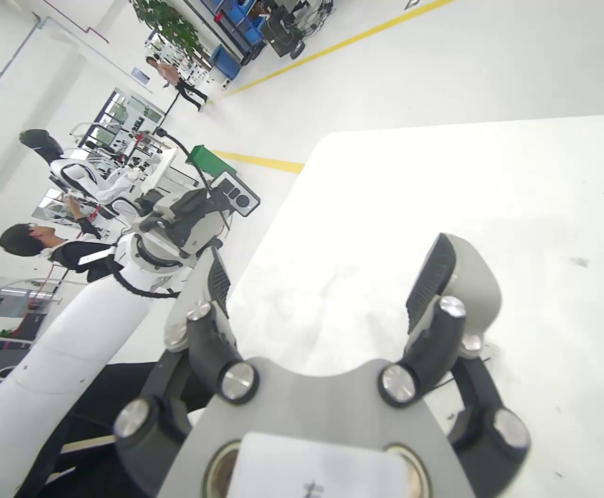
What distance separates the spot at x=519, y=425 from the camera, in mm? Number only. 56
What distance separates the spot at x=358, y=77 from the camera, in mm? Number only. 1809
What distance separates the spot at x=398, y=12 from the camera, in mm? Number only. 1820
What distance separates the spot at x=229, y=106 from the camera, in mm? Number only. 3850
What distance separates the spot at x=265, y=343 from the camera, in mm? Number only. 413
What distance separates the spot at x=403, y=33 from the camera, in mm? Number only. 1669
